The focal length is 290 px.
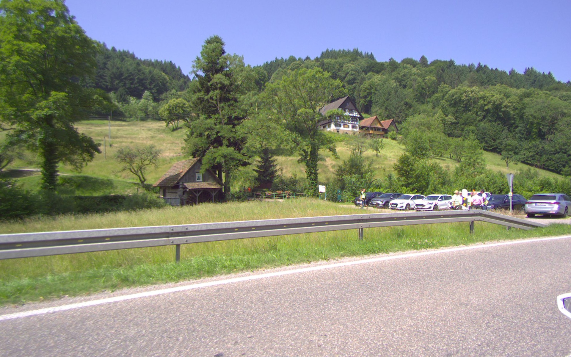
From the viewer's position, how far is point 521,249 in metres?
6.85

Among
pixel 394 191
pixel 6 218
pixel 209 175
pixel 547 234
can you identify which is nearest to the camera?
pixel 547 234

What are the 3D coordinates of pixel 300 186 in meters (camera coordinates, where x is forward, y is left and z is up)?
(47.14, -2.08, -0.88)

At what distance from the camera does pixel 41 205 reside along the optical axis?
21569 mm

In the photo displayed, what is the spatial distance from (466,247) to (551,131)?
2800 inches

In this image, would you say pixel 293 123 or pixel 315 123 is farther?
pixel 293 123

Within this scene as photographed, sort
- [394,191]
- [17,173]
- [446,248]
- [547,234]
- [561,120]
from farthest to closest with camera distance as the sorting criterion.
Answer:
1. [561,120]
2. [17,173]
3. [394,191]
4. [547,234]
5. [446,248]

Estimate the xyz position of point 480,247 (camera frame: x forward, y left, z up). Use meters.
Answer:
(6.90, -4.54, -1.52)

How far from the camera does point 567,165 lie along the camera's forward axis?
188ft

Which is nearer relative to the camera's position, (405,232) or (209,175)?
(405,232)

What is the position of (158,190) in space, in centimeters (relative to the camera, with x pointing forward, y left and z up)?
(4374, 1933, -136)

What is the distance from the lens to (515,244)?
7.32 metres

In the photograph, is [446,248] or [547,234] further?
[547,234]

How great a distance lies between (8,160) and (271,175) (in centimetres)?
4264

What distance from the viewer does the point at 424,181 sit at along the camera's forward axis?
39.8 m

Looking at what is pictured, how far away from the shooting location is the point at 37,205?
63.9 ft

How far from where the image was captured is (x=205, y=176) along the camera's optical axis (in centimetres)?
4040

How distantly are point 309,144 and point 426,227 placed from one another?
1464 inches

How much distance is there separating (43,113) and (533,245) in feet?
107

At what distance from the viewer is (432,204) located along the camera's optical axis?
83.0ft

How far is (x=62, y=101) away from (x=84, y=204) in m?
11.4

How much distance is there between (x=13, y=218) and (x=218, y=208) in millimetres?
12492

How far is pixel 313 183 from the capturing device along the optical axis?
1951 inches
